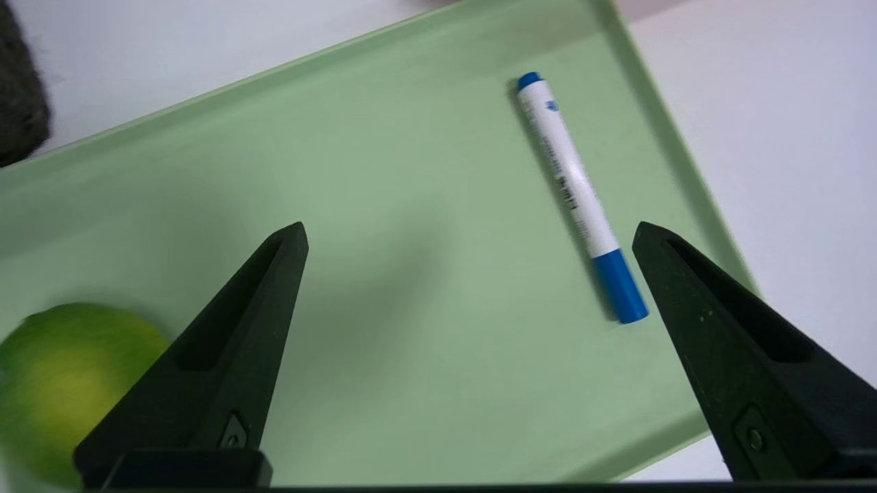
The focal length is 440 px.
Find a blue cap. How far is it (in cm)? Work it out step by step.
Position in the image: (621, 287)
Edges: (606, 254), (636, 321)
Apparent span = sqrt((636 - 606)^2 + (321 - 254)^2) = 73 px
Actual span ≈ 3.7 cm
Distance = focal length * actual span / apparent span = 440 * 3.7 / 73 = 22.3 cm
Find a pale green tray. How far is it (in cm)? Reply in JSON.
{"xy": [412, 170], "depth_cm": 24.8}
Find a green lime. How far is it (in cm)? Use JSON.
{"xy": [62, 384], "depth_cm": 16.8}
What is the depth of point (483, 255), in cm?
24.3
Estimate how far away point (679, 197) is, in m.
0.251
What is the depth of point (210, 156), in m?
0.244
